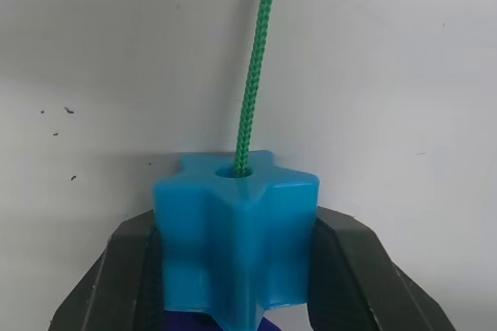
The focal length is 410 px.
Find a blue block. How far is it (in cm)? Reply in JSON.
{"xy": [234, 234], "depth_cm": 7.5}
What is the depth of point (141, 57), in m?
0.089
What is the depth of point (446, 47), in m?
0.085
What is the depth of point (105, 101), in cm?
9.3
